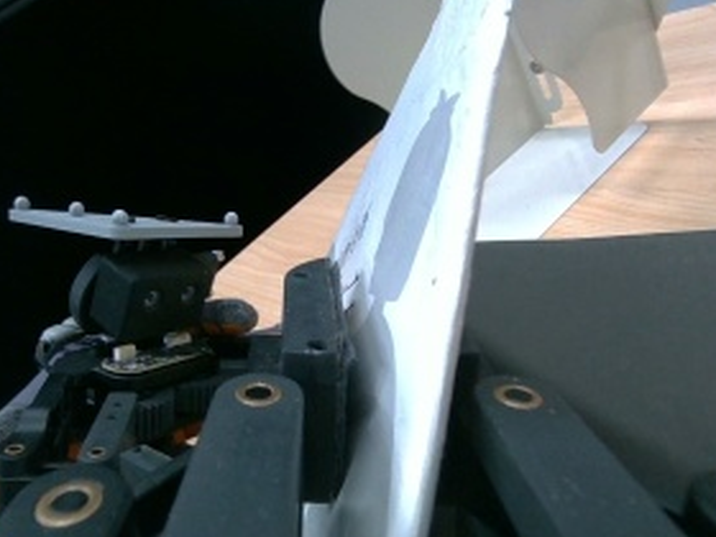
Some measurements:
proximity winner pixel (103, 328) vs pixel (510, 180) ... pixel (103, 328)
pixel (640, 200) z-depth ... 30.9 cm
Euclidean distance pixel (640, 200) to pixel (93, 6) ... 89.7 cm
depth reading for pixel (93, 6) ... 86.9 cm
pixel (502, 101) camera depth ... 40.4 cm
